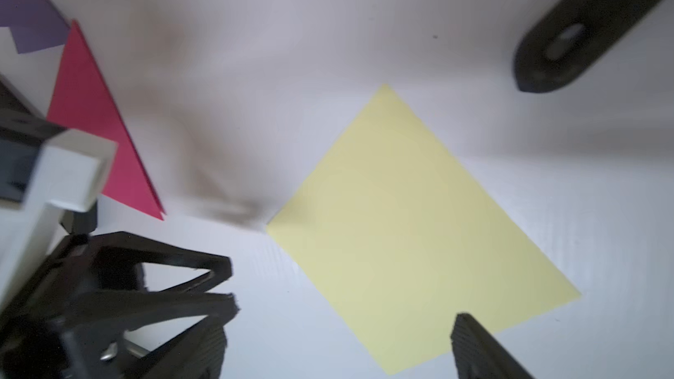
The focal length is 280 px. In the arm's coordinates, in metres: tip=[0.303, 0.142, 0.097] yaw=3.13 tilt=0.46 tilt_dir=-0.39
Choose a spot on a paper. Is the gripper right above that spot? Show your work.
Paper: pixel (393, 230)
Going straight down, the gripper lands at: (396, 223)
Error right in the image ≈ -0.001 m
Error up in the image ≈ -0.005 m
Image right, in the arm's axes = (cos(yaw), sin(yaw)) = (cos(3.13), sin(3.13)) = (-1.000, 0.012)
Image up, in the arm's axes = (-sin(yaw), cos(yaw)) = (-0.012, -1.000)
Move = error right × image right + error up × image up = -0.001 × (-1.000, 0.012) + (-0.005) × (-0.012, -1.000) = (0.001, 0.005) m
Target = tip + move = (0.303, 0.142) + (0.001, 0.005) = (0.304, 0.147) m
Distance to move = √(0.001² + 0.005²) = 0.005 m
Lined up (within 0.02 m)? 0.005 < 0.02, so yes
